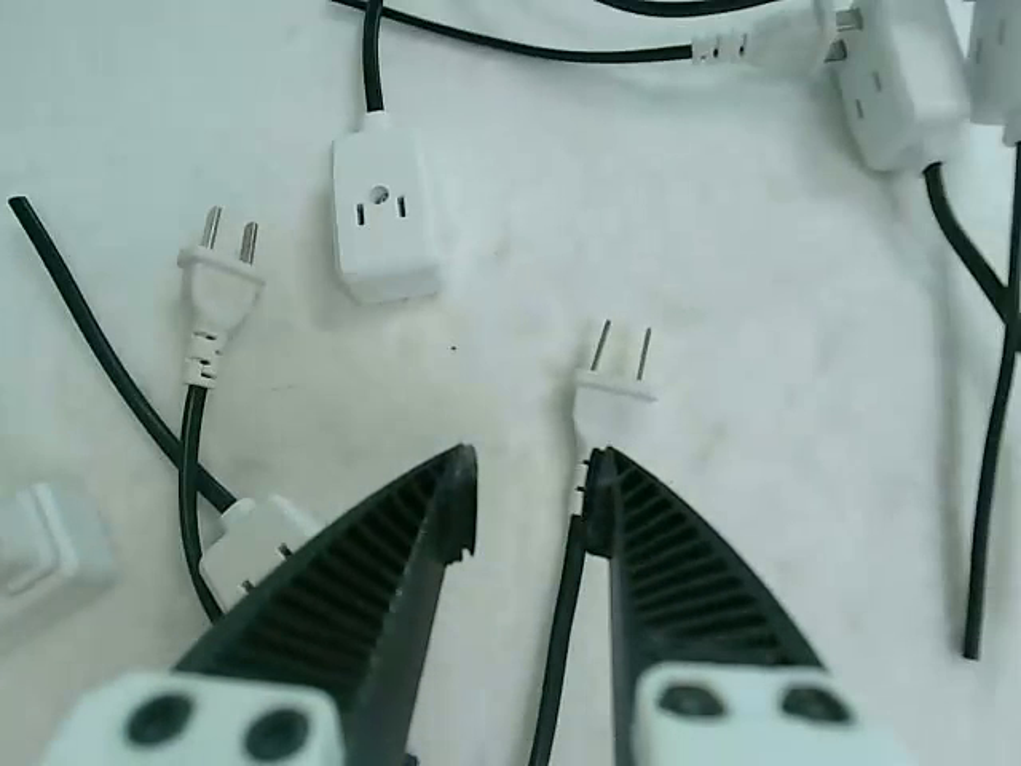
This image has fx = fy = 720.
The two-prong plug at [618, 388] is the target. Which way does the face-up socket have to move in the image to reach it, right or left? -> right
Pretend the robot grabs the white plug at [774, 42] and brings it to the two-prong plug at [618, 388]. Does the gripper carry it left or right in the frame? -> left
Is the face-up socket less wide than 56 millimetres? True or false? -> True.
